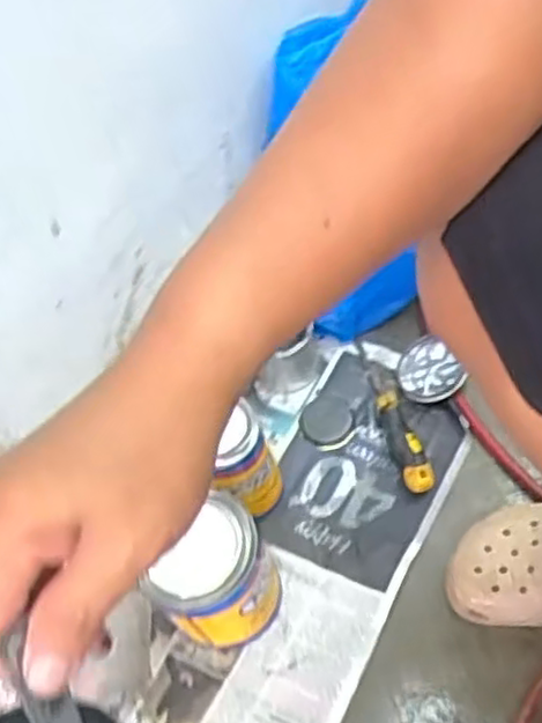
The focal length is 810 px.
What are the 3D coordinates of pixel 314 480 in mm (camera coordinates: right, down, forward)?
(46, 124, 822)

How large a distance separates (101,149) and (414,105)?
1.425 ft

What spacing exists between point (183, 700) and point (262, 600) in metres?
0.126

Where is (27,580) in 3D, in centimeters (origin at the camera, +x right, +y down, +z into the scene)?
(-8.5, 7.8, 28.7)

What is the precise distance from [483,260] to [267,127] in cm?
53.4

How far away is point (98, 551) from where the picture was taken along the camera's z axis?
289 millimetres

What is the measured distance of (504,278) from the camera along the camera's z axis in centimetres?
32.9

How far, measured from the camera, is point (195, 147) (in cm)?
80.5

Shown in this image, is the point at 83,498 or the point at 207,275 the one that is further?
the point at 207,275

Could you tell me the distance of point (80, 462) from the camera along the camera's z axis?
28.9 cm

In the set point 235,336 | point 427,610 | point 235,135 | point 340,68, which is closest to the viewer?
point 235,336

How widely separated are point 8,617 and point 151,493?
0.217 feet

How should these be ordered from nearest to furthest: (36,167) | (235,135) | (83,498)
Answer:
(83,498) < (36,167) < (235,135)

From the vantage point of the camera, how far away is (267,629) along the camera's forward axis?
742 mm

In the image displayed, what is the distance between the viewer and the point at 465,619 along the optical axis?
71.0 cm

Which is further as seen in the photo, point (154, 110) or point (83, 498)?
point (154, 110)

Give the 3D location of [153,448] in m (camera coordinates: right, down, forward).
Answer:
(-0.041, 0.032, 0.293)

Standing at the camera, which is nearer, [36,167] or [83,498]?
[83,498]

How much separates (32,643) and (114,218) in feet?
1.655

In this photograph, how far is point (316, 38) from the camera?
0.820 metres

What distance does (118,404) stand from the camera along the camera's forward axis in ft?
0.977

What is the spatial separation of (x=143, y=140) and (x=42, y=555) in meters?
0.526

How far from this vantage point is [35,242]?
64.8 cm
